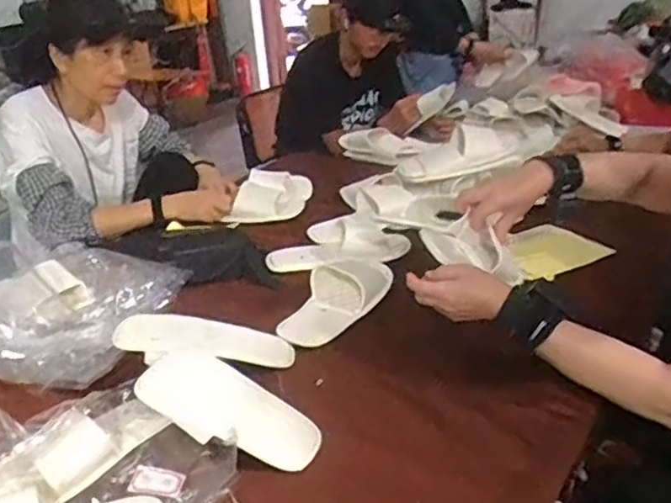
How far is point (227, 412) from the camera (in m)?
0.757
